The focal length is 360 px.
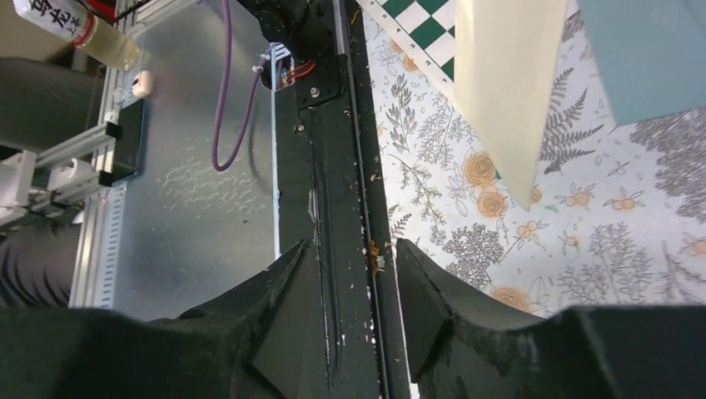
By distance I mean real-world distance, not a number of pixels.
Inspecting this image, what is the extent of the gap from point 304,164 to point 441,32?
24.7 cm

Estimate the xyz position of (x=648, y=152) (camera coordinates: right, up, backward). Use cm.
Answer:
(27.1, 4.7, -32.9)

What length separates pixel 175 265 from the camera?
551 mm

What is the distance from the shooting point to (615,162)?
0.339 meters

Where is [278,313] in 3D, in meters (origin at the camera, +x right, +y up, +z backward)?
(-0.020, -0.028, -0.090)

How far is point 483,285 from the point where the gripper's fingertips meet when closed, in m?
0.255

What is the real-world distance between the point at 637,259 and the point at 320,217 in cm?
32.9

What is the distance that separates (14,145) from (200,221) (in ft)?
3.676

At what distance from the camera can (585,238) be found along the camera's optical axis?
1.094 feet

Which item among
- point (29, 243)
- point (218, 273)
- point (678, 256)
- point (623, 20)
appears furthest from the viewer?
point (29, 243)

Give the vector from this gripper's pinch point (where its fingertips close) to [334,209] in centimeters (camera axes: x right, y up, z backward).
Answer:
(-2.7, 1.0, -30.8)

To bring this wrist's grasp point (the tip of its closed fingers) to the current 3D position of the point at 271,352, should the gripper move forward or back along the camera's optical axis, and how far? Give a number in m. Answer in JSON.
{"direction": "back", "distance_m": 0.066}

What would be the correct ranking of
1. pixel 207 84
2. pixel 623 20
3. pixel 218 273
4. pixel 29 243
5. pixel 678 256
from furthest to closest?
pixel 29 243 → pixel 207 84 → pixel 218 273 → pixel 623 20 → pixel 678 256

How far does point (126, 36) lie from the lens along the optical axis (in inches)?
29.88

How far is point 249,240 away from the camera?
501 millimetres

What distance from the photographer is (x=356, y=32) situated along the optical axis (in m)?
0.522

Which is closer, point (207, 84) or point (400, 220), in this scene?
point (400, 220)

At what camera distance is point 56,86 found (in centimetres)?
130.4

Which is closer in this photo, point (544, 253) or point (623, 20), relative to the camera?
point (544, 253)

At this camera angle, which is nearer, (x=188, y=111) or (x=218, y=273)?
(x=218, y=273)

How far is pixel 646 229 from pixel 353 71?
386mm

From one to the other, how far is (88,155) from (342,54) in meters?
0.599

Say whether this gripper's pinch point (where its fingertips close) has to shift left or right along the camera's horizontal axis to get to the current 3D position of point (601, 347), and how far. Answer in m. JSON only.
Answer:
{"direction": "right", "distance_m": 0.022}

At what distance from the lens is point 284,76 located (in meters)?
0.556

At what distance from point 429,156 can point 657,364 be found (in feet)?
1.318

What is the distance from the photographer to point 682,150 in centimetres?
31.9

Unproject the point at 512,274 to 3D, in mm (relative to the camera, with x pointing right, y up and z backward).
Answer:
(153, -70, -352)
